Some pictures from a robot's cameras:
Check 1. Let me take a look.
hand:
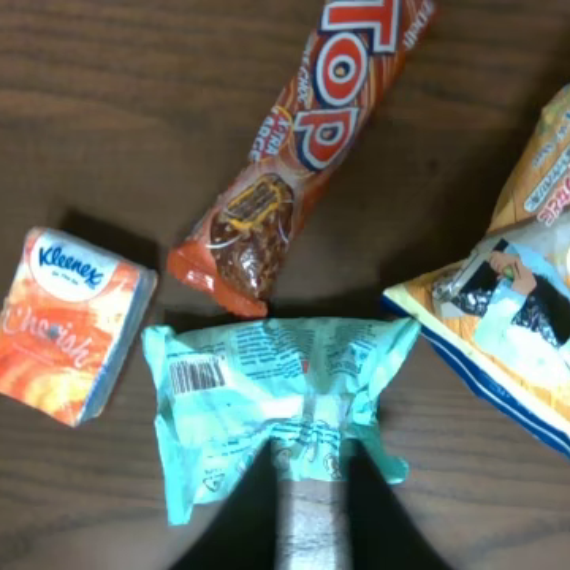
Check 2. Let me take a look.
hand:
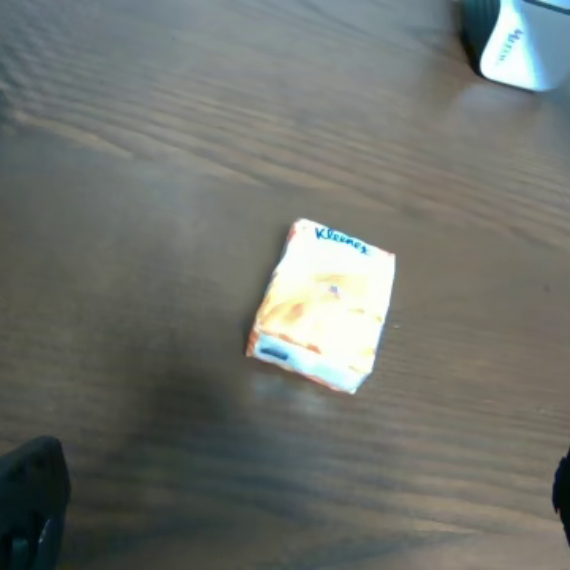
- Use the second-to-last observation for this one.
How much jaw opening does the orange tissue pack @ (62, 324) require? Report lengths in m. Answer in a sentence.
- Edge to edge, the orange tissue pack @ (62, 324) spans 0.054 m.
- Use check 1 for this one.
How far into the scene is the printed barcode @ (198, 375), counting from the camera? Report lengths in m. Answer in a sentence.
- From the lens, the printed barcode @ (198, 375) is about 0.214 m away.
